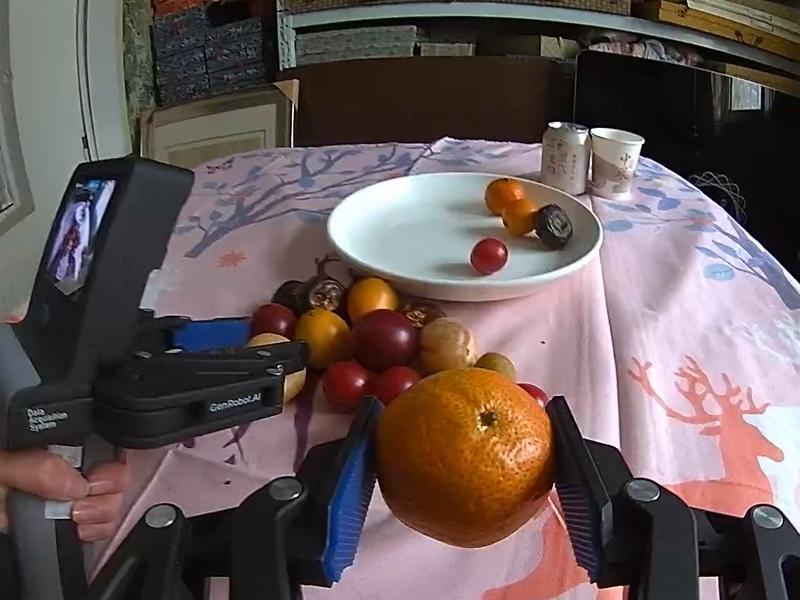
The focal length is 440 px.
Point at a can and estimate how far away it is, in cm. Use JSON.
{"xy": [567, 142], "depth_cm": 51.6}
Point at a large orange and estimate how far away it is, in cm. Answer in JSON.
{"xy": [464, 445], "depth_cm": 8.8}
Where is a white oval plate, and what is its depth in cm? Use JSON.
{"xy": [410, 232], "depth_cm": 43.6}
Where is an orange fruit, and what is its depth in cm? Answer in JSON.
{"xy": [504, 190], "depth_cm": 45.4}
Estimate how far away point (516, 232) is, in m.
0.425
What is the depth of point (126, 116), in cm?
113.4
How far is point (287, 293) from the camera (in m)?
0.308
